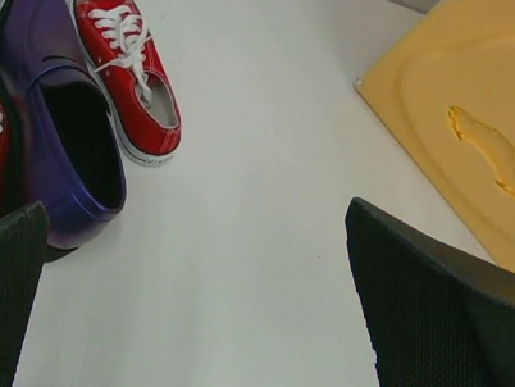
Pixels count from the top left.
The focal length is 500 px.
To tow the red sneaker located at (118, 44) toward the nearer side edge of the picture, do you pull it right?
no

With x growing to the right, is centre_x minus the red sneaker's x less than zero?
no

